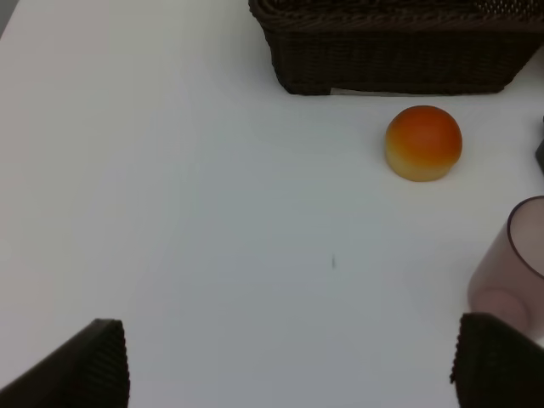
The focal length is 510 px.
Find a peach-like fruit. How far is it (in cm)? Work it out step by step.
Position in the image: (423, 142)
Opposite edges: (385, 143), (461, 143)
Span in the image = 461 - 385 = 76 px
Physical span ≈ 6.5 cm
Distance from the camera = focal length * physical span / span in the image = 510 * 6.5 / 76 = 43.6 cm
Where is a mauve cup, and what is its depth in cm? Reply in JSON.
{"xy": [514, 263], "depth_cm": 30.8}
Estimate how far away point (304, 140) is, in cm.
49.3
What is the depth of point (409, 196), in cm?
45.5
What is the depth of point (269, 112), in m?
0.514
